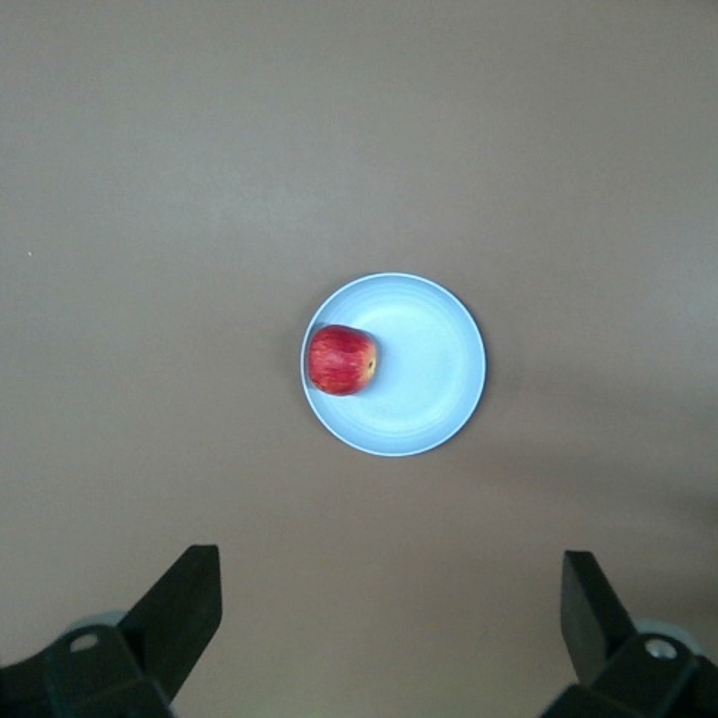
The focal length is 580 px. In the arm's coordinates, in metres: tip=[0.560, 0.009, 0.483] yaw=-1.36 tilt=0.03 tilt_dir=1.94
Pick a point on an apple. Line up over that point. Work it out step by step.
Apple: at (341, 352)
Going straight down, the gripper lands at: (431, 380)
Offset right in the picture ≈ -0.087 m
Offset up in the picture ≈ 0.038 m
Picture right, in the arm's axes = (cos(yaw), sin(yaw)) = (cos(-1.36), sin(-1.36)) = (0.209, -0.978)
Picture up, in the arm's axes = (-sin(yaw), cos(yaw)) = (0.978, 0.209)
Move = offset right × picture right + offset up × picture up = -0.087 × (0.209, -0.978) + 0.038 × (0.978, 0.209) = (0.019, 0.093) m
New position = tip + move = (0.560, 0.009) + (0.019, 0.093) = (0.579, 0.102) m
Distance to move = √(0.019² + 0.093²) = 0.095 m
Lined up already (within 0.02 m)? 0.095 ≥ 0.02, so no
